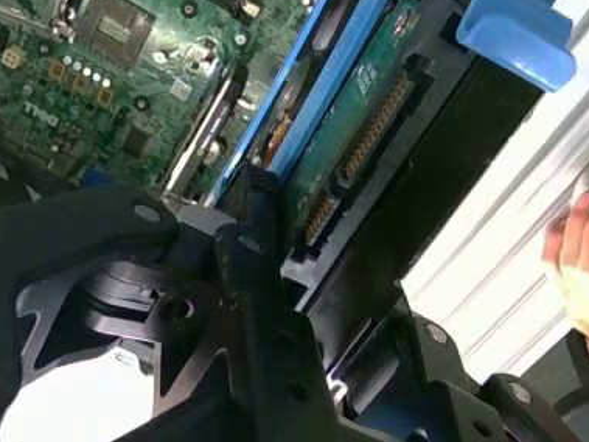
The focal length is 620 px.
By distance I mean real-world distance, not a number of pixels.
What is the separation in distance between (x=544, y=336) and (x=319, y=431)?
54.0 cm

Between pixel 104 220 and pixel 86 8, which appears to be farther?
pixel 86 8

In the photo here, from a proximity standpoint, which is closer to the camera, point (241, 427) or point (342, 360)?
point (241, 427)

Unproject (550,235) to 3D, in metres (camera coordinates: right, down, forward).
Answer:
(0.204, 0.012, 0.499)

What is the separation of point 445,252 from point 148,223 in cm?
43.9

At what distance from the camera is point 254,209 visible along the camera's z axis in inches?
5.53

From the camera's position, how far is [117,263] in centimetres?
10.3

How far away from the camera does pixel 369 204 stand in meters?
0.12

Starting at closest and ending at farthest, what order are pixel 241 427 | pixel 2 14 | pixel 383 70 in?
pixel 241 427
pixel 383 70
pixel 2 14

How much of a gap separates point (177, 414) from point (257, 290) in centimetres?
3.6

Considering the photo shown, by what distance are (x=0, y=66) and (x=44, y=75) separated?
0.101ft

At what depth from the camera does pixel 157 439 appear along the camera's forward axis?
2.81 inches

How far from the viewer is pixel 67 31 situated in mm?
420

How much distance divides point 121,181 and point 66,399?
272 mm

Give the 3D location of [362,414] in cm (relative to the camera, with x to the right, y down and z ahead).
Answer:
(1.4, 4.1, 12.8)

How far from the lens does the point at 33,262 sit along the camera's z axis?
0.08 m

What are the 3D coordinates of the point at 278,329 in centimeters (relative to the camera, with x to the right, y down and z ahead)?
(-0.2, 1.6, 9.2)

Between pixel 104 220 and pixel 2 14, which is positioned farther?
pixel 2 14

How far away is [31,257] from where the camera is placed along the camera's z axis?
8.5 centimetres

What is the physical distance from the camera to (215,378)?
0.09m

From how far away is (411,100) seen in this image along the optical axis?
4.51 inches

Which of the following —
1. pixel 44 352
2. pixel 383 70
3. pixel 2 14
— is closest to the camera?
pixel 44 352
